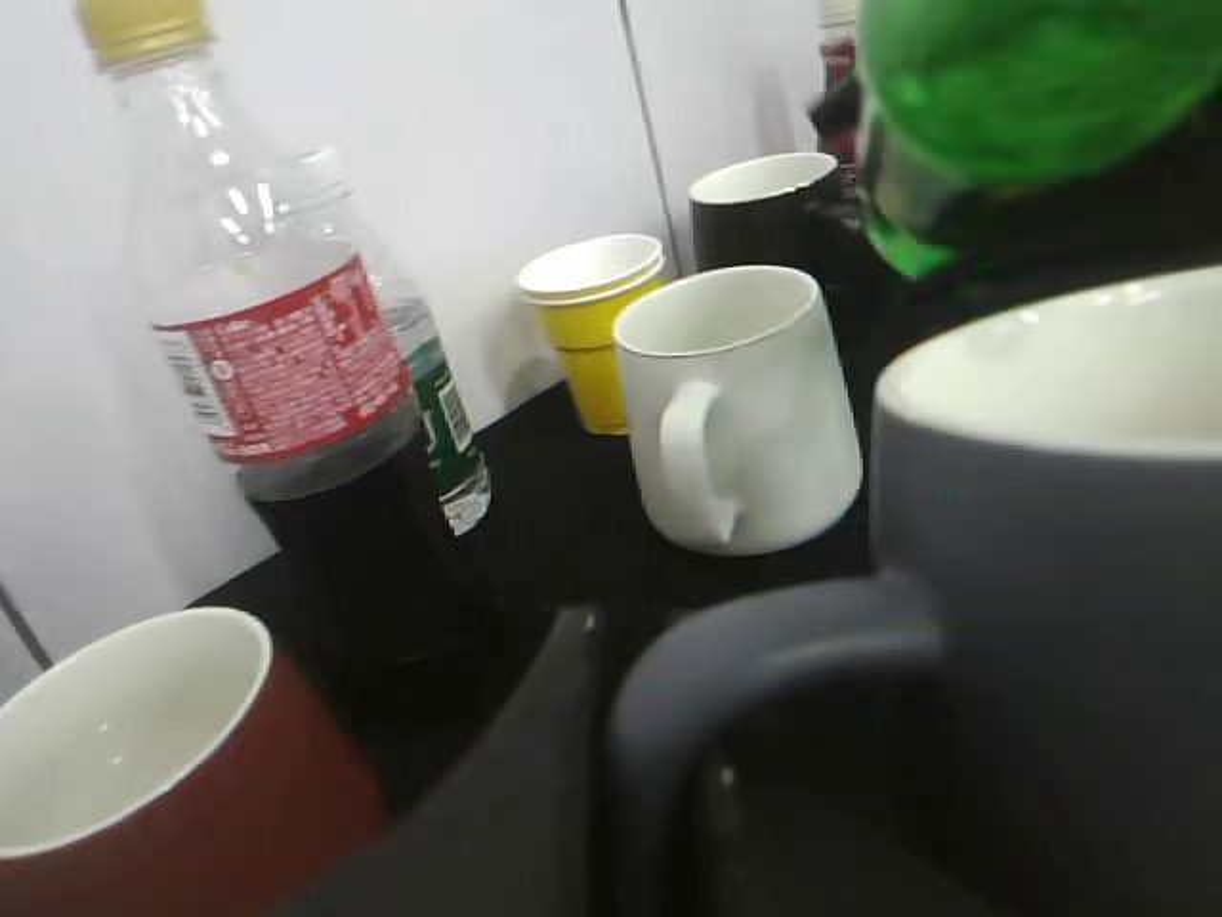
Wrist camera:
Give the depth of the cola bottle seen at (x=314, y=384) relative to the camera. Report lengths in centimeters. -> 26.1 cm
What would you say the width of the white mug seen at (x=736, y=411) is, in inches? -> 3.4 in
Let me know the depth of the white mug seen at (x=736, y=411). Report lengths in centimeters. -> 33.5 cm
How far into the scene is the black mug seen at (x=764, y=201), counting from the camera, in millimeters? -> 502 mm
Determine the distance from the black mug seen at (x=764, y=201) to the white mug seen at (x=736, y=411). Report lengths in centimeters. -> 20.6 cm
